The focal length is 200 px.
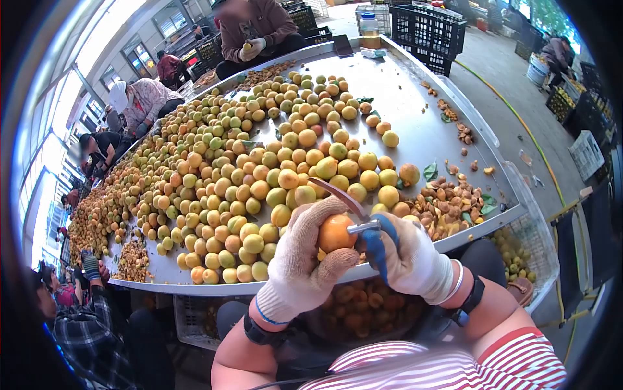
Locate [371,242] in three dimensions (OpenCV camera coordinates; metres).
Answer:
(0.046, 0.043, 0.176)

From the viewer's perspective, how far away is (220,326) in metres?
0.30

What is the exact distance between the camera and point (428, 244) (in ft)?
0.61

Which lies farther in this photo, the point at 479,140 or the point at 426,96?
the point at 426,96

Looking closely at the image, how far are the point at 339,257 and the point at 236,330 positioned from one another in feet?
0.70

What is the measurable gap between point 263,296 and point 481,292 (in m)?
0.29

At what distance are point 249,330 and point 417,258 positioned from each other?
228 mm

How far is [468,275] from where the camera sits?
0.19 m

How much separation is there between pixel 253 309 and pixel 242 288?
0.16 metres

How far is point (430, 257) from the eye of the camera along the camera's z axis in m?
0.18

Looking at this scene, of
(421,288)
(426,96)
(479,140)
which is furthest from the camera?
(426,96)

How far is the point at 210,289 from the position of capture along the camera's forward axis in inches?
14.34

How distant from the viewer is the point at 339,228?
194 mm

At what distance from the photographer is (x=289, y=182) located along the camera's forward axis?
0.43m

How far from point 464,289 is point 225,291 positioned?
0.44 meters

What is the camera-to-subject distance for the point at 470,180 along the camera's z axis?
396mm

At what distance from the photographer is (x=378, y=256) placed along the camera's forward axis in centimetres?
18.0

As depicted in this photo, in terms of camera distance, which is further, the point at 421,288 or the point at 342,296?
the point at 342,296

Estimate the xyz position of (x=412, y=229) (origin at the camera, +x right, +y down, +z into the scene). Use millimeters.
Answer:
(92, 34, 185)

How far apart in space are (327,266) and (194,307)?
787 mm

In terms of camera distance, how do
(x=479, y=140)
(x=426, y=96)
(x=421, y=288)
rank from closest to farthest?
(x=421, y=288), (x=479, y=140), (x=426, y=96)

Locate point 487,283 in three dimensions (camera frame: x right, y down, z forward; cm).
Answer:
(22.7, 12.0, 18.1)
